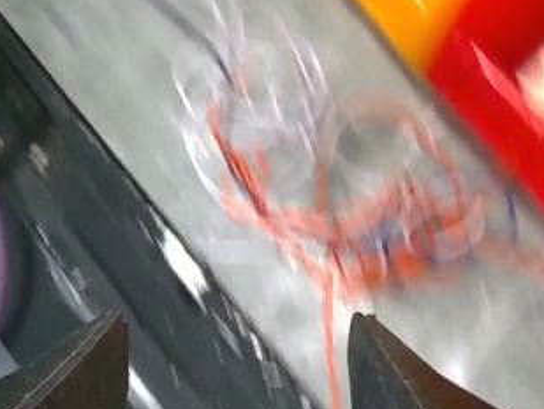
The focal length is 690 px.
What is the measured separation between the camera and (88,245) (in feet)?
1.211

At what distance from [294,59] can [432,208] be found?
0.099 metres

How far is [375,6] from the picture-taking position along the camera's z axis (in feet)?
0.956

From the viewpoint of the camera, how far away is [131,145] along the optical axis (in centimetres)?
36.9

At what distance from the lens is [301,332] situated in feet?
1.054

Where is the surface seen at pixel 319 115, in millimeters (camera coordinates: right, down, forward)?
(22, -42, 331)

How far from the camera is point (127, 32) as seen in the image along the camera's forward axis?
37.9cm

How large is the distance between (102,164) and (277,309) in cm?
12.6

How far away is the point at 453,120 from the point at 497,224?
0.163ft

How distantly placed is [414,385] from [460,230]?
210 millimetres

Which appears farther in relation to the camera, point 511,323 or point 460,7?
point 511,323

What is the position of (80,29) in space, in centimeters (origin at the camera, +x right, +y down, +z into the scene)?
(-10.7, -9.8, 39.1)

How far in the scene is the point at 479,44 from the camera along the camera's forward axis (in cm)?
26.7

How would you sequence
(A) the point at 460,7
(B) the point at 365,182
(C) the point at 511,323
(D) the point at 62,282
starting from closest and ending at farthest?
(A) the point at 460,7 < (C) the point at 511,323 < (B) the point at 365,182 < (D) the point at 62,282

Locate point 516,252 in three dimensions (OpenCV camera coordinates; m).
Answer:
(0.103, 0.020, 0.291)

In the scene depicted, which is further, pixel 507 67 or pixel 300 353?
pixel 300 353

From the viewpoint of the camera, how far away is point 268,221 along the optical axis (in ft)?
1.098

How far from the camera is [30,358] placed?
0.371 meters

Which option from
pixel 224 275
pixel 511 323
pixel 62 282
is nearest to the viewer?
pixel 511 323

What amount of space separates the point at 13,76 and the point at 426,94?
0.234 meters

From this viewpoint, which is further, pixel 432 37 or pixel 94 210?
pixel 94 210

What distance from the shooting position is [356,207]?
31.9 cm

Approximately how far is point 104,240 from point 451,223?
0.587 feet
